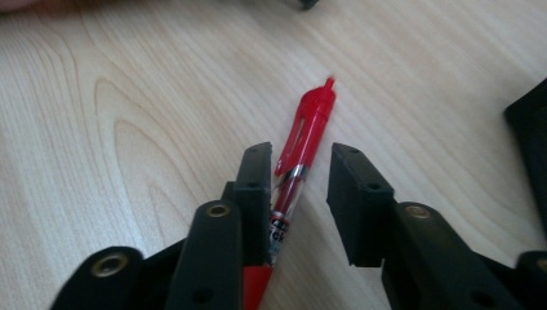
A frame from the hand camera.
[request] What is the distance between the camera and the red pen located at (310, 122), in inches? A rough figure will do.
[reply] 5 inches.
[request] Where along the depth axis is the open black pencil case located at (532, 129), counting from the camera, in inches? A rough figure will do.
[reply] 5 inches.
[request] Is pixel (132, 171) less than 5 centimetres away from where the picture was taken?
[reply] No.
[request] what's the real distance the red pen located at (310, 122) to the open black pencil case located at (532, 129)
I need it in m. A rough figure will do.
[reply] 0.10 metres.
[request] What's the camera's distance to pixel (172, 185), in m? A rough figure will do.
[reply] 0.12 metres.
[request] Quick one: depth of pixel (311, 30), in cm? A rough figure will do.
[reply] 17 centimetres.
